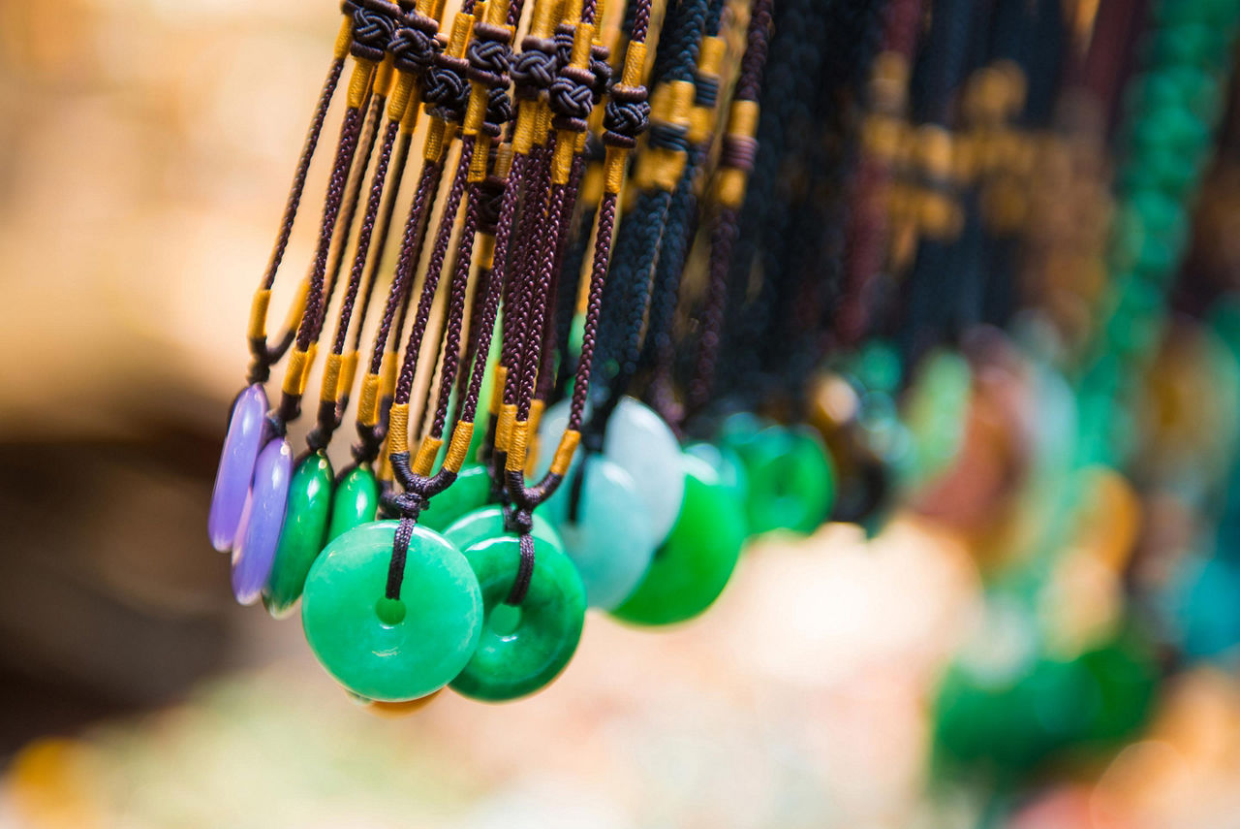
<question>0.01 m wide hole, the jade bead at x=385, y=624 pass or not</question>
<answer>no</answer>
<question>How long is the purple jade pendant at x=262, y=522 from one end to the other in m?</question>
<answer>0.029 m</answer>
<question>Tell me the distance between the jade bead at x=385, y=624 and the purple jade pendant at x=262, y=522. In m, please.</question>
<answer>0.027 m</answer>
